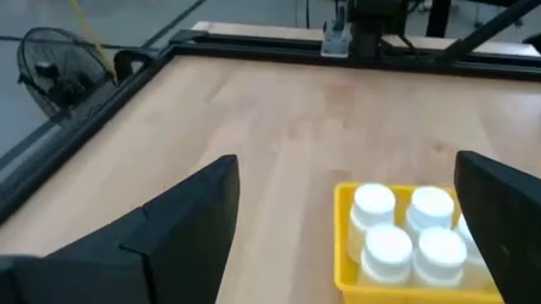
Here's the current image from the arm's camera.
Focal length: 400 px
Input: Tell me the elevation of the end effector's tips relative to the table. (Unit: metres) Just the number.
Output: 0.259
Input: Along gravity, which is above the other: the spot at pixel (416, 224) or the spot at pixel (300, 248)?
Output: spot at pixel (416, 224)
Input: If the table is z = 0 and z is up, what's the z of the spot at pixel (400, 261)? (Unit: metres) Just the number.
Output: 0.072
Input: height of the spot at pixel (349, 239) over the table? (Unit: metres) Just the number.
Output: 0.046
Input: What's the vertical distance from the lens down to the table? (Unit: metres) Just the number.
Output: 0.332
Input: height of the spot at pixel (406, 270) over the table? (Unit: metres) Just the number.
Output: 0.061
